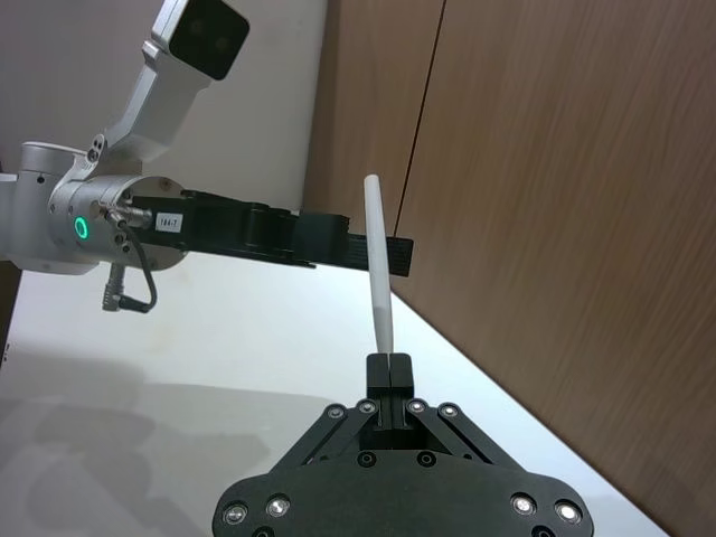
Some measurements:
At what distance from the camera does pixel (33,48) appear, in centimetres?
66.1 cm
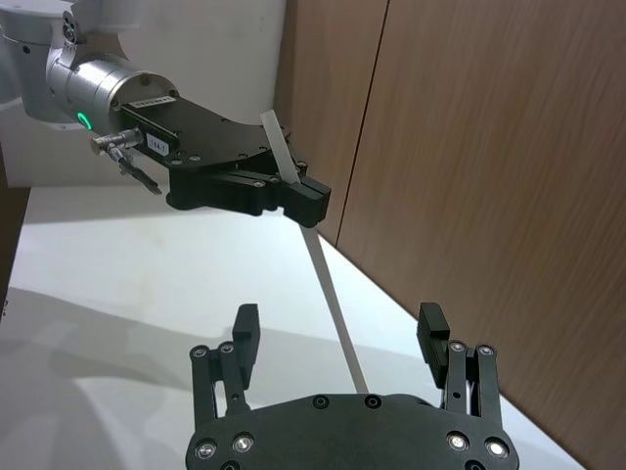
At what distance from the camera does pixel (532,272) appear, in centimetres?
41.0 cm
